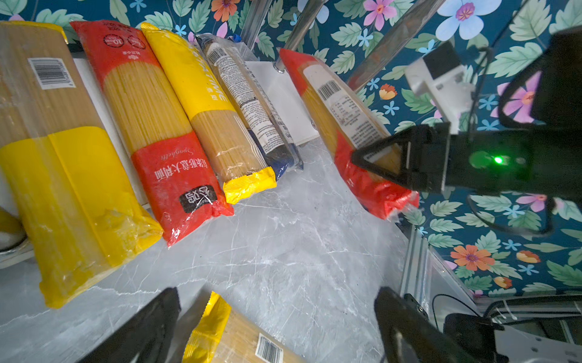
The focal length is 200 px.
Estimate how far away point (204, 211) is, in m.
0.226
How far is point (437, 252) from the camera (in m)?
0.633
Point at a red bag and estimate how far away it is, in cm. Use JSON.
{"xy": [151, 110], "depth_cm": 23.6}
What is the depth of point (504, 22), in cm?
35.4
